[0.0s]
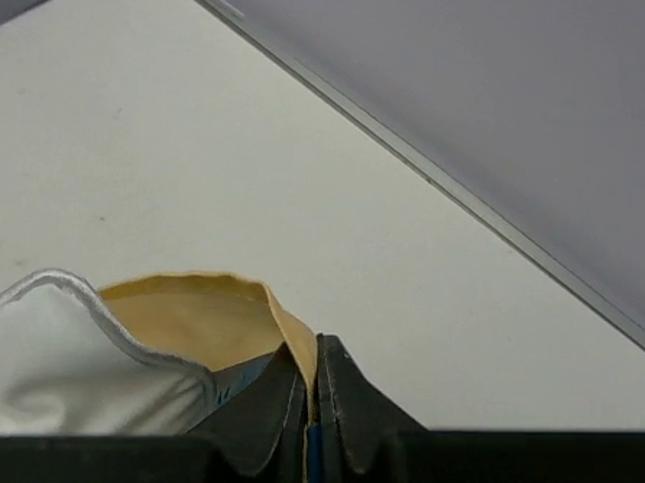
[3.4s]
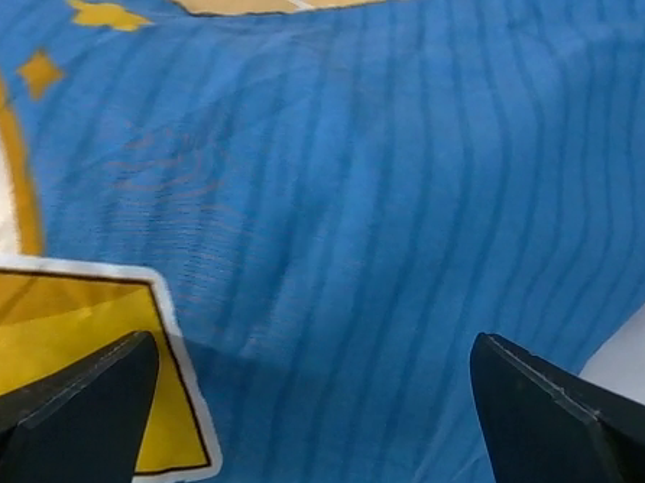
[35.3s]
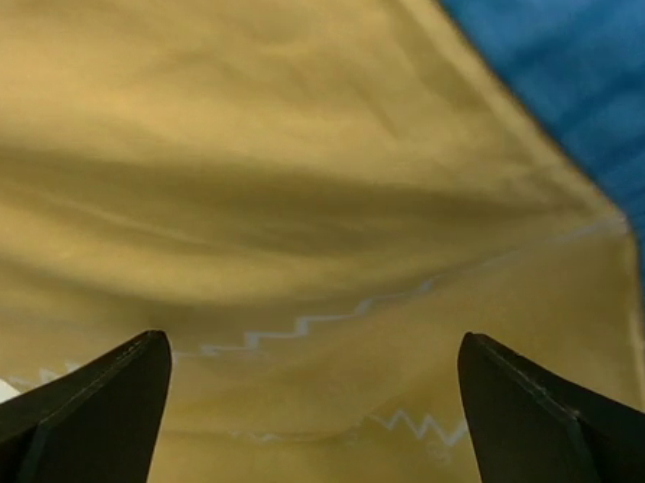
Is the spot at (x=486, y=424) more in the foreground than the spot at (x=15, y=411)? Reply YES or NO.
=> NO.
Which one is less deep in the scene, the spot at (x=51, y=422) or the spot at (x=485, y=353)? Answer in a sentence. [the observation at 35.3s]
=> The spot at (x=51, y=422) sits closer.
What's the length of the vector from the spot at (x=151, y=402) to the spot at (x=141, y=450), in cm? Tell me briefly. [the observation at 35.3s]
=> Straight line: 1.2 centimeters.
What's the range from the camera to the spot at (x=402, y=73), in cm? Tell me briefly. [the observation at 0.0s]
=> Roughly 61.8 centimeters.
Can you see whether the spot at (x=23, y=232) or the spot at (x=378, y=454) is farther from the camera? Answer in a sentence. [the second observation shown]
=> The spot at (x=378, y=454) is deeper.
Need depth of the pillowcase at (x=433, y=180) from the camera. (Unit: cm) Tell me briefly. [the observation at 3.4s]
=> 16.5 centimeters from the camera.
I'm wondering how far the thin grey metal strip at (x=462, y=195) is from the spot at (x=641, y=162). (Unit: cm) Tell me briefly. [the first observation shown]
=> Roughly 19.0 centimeters in a straight line.
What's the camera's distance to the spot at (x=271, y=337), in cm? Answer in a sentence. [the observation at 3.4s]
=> I'd say 15.2 centimeters.
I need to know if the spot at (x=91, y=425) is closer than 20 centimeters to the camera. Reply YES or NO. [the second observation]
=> YES.
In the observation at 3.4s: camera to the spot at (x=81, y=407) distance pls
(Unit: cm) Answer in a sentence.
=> The depth is 10.1 centimeters.
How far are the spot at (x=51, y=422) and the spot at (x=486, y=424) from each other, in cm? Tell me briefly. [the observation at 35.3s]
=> Around 8.7 centimeters, point to point.
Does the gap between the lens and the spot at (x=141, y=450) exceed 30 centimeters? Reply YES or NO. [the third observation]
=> NO.
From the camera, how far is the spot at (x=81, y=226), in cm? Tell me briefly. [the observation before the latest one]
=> Roughly 14.1 centimeters.
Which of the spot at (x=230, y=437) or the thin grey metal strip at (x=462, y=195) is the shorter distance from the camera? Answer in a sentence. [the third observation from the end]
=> The nearer one is the spot at (x=230, y=437).
